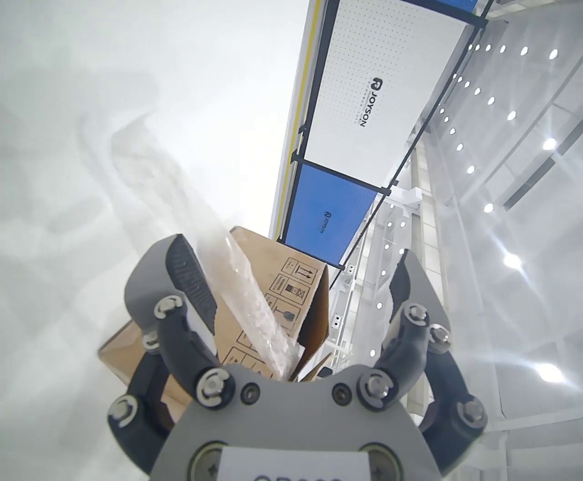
From this vantage point, how far off is the box at [282, 283]?
about 29.6 cm
Let me check the distance from the spot at pixel [318, 43] to the box at [282, 283].
about 226.8 cm
Find the distance between the spot at pixel [157, 83] and the spot at pixel [209, 27].
about 6.7 cm
Taking 30 cm as the threshold, is the spot at pixel [209, 27] beyond it from the camera?
no
Could you estimate how far the spot at pixel [358, 203] is from the camera?
about 260.9 cm
How far are the spot at pixel [71, 401] and the spot at pixel [358, 203] from each other?
about 267.4 cm
Which one is more distant from the lens: the spot at pixel [281, 90] or the spot at pixel [287, 140]?
the spot at pixel [287, 140]
What distance is the spot at pixel [71, 401] from the camera at?
about 17.0 cm
